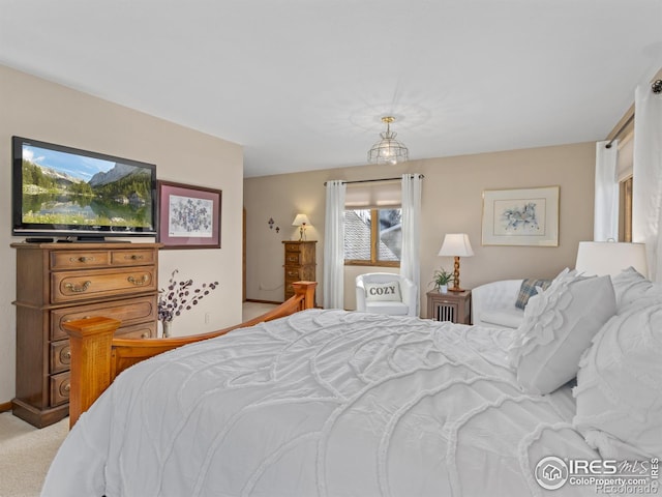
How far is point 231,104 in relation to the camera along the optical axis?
327cm

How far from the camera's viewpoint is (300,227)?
6.40 m

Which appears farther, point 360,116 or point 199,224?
point 199,224

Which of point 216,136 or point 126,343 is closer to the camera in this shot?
point 126,343

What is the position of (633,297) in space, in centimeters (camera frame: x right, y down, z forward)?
(102, 16, 122)

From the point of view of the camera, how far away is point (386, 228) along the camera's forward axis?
231 inches

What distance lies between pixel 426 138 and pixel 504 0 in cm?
244

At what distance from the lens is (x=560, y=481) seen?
30.3 inches

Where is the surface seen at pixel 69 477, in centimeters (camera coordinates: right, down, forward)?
(-89, 78, 123)

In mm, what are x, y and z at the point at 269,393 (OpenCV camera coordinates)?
(-190, 450, 1125)

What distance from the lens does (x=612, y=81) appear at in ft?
9.07

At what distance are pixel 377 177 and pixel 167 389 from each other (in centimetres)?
502

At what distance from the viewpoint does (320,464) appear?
0.89 meters

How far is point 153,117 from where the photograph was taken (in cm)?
360

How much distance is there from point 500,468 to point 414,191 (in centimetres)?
483

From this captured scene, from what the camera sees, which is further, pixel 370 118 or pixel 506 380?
pixel 370 118

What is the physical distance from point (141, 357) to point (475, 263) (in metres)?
4.53

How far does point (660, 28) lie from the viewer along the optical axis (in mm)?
2078

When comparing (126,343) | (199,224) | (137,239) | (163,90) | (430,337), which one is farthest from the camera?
(199,224)

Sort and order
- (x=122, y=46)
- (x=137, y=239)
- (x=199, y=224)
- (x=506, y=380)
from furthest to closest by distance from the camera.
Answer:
(x=199, y=224), (x=137, y=239), (x=122, y=46), (x=506, y=380)

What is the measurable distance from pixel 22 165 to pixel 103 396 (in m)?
2.22

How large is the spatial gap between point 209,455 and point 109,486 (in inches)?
18.7

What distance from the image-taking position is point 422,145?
4.62 metres
